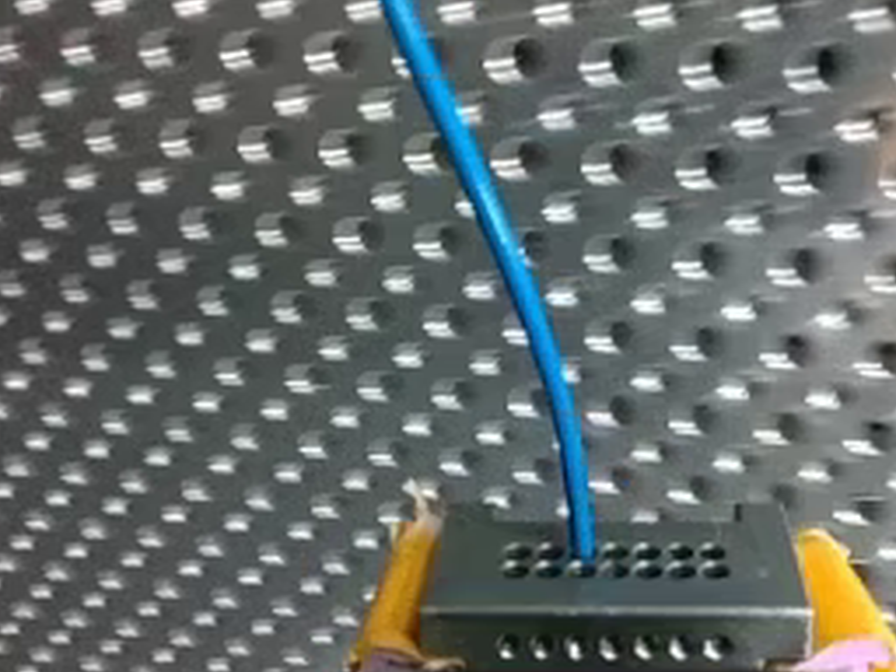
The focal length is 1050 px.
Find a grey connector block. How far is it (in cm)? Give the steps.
Location: (684, 600)
Edge pixels: (428, 586), (803, 586)
Apparent size = 803 - 428 = 375 px
Actual size ≈ 3.9 cm
Distance from the camera = focal length × actual size / apparent size = 1050 × 3.9 / 375 = 10.9 cm
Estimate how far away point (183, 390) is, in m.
0.282
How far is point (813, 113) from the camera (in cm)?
20.4
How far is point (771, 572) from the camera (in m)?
0.111
